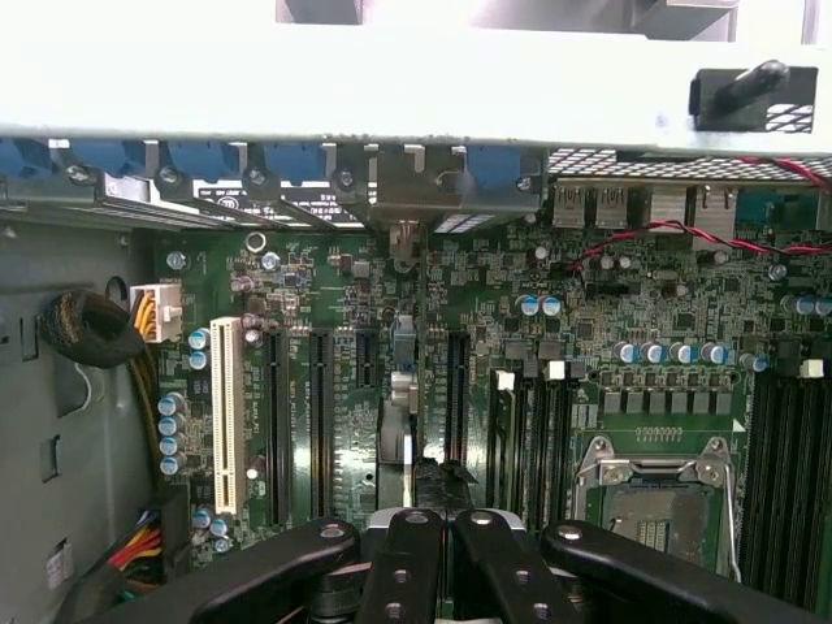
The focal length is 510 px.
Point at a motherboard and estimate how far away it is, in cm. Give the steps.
Position in the image: (599, 386)
Edges: (159, 378), (822, 401)
Size in the image = sqrt((822 - 159)**2 + (401 - 378)**2) = 663 px
True size ~ 30.5 cm
Depth = focal length * true size / size in the image = 510 * 30.5 / 663 = 23.5 cm
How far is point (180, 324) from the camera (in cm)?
22.5
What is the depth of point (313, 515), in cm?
23.7
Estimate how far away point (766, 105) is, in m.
0.078
